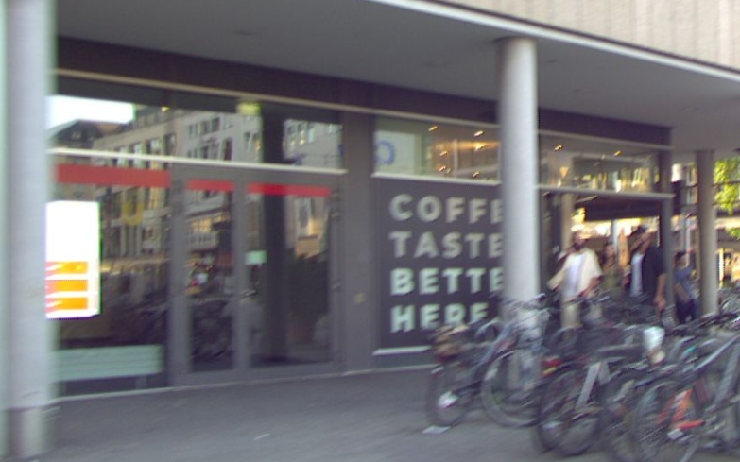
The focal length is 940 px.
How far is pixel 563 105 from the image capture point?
14.7 meters

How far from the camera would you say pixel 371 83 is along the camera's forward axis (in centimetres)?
1284

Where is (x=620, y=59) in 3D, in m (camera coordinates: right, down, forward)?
(3.17, -2.08, 11.60)

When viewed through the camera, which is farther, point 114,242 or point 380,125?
point 114,242

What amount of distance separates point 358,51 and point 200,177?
2.36m

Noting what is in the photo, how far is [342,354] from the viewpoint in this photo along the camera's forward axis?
12.4 m

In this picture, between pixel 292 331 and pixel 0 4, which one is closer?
pixel 0 4

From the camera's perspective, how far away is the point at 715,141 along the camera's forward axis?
60.8 ft

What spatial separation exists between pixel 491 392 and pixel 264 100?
5515 mm

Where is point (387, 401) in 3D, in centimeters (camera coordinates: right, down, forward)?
(19, 163, 936)

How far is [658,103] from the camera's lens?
570 inches

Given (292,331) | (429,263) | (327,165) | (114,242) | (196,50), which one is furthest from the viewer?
(114,242)

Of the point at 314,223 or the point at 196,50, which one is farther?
the point at 314,223

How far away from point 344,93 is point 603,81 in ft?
11.8

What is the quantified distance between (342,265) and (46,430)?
16.1ft

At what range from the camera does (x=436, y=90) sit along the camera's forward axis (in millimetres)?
13391

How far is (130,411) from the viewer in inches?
362

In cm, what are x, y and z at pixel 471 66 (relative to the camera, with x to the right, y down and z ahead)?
(132, -204, 1206)

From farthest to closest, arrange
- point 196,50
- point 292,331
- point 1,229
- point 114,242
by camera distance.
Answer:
point 114,242
point 292,331
point 196,50
point 1,229

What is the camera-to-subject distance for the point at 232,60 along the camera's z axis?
11.7 metres

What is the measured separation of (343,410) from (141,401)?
7.93 ft

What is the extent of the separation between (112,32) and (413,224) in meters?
4.64

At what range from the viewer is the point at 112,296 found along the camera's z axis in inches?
821
